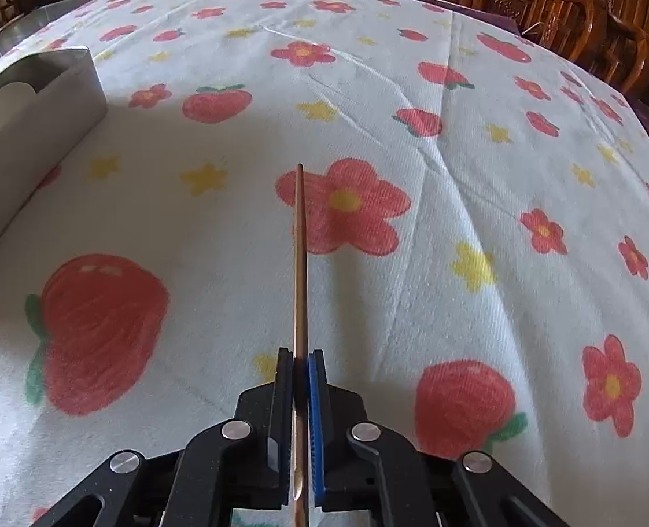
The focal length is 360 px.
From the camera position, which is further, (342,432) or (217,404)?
(217,404)

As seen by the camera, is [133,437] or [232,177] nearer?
[133,437]

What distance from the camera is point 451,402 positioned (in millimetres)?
130

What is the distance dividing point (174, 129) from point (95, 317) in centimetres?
13.3

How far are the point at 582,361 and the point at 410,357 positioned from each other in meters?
0.098

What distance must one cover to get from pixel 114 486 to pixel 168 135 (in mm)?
206

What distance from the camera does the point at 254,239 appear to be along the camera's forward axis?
0.164 metres

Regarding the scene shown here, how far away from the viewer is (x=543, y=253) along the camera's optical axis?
176 mm

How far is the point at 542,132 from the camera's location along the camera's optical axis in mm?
249

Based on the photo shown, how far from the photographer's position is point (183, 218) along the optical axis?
0.167 metres

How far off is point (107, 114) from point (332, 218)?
19.5cm

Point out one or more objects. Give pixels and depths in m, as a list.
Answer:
- brown wooden chopstick (301, 254): 0.155 m

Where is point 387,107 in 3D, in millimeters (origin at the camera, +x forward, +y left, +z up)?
(234, -46, 110)

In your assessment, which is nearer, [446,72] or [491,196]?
[491,196]

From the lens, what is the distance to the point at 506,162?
21.6 centimetres

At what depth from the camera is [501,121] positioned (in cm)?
24.6

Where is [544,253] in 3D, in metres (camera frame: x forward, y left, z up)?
(0.176, -0.126, 0.007)

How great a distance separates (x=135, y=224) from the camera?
16.3cm
